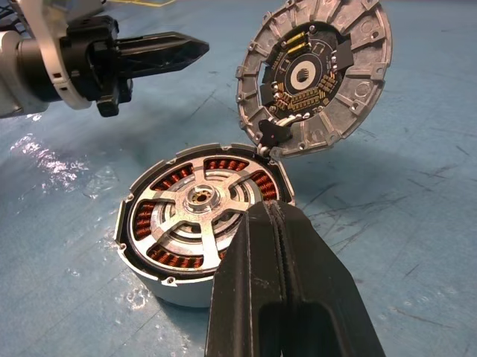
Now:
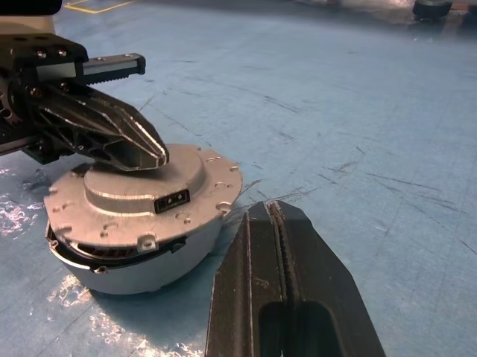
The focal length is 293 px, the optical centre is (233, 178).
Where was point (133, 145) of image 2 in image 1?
moved
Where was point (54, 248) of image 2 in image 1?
[123, 251]
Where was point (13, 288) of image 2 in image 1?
[85, 285]
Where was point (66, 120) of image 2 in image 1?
moved
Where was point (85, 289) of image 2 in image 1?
[150, 294]
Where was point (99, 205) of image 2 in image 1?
moved
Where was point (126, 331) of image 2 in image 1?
[192, 346]
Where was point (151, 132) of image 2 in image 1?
moved
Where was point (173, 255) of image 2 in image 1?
hidden
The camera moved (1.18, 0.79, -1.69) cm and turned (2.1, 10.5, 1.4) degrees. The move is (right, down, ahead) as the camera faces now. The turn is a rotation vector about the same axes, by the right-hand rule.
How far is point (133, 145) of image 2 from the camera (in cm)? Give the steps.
In image 1: it moved, so can't triangulate
Depth by eye ≈ 13.0 cm
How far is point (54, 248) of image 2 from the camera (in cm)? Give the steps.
In image 1: (123, 251)
Lens distortion: small
Without the rotation = (123, 251) rotated by (-2.1, -10.5, -1.4) degrees = (57, 274)
Parallax in y = 274 − 248 = 26 px
Pixels from centre = 274 − 178 = 96 px
Depth = (focal length × move down − pixels from centre × move ahead) ÷ parallax = (293 × 0.79 − 96 × (-1.69)) ÷ 26 = (231.47 − (-162.24)) ÷ 26 = 393.71 ÷ 26 = 15.1 cm
